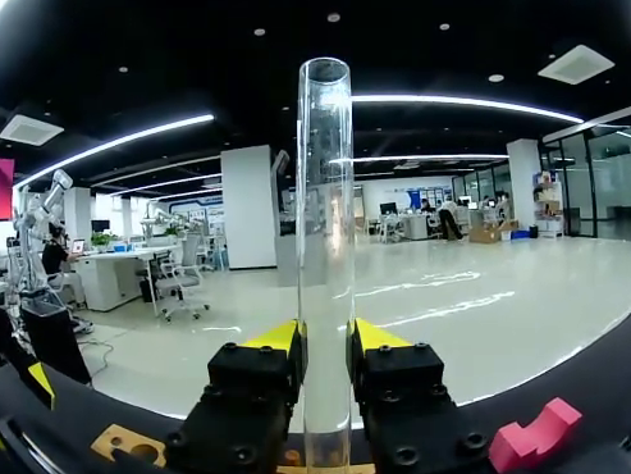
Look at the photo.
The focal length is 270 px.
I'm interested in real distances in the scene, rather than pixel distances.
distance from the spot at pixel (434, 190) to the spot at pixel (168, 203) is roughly 5.92 meters
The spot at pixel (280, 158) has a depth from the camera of 5.22 meters.
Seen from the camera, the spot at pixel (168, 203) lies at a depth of 5.53 meters.
